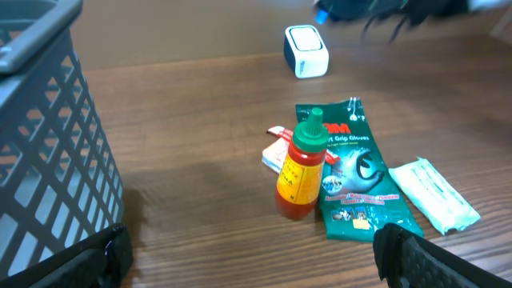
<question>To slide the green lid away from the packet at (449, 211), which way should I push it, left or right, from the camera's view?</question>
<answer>Left.</answer>
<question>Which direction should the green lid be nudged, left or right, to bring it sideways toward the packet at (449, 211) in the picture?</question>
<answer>Right.</answer>
